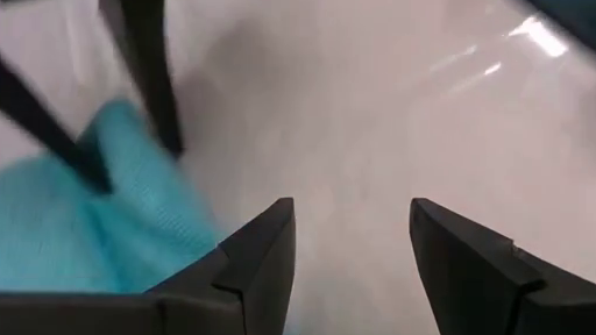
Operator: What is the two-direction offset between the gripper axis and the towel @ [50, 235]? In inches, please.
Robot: left by 4.7, down by 1.0
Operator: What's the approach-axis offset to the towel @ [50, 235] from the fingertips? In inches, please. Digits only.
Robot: 1.3
